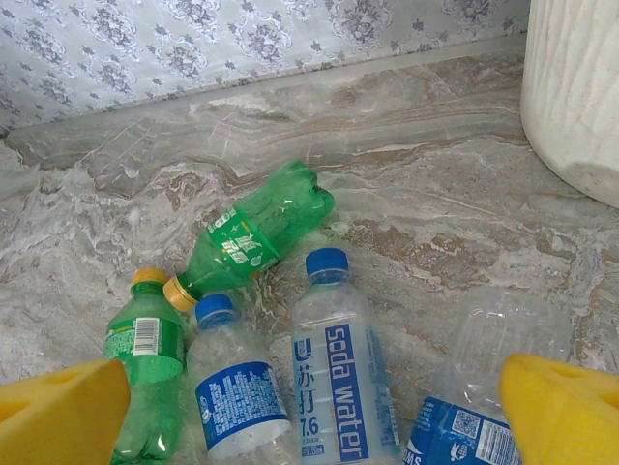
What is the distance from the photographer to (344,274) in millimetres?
280

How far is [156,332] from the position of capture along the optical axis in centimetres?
29.5

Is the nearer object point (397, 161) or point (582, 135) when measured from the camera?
point (582, 135)

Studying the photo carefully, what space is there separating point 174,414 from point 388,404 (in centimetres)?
15.8

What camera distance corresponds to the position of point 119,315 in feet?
1.01

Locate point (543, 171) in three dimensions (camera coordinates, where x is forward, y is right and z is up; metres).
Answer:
(0.301, 0.187, 0.049)

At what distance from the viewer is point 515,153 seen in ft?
1.04

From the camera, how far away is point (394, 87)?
393 millimetres

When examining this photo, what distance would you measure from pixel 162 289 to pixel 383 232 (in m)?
0.20

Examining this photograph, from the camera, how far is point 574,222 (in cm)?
27.6

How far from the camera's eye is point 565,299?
25.6 cm

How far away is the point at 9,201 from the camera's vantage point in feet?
1.73

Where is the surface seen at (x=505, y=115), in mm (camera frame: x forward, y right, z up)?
(336, 174, 105)

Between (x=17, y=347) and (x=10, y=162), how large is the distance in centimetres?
32.7

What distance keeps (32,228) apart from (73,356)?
0.696 ft

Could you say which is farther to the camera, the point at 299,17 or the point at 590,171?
the point at 299,17

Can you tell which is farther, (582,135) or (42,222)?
(42,222)

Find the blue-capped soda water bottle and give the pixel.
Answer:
[338,379]
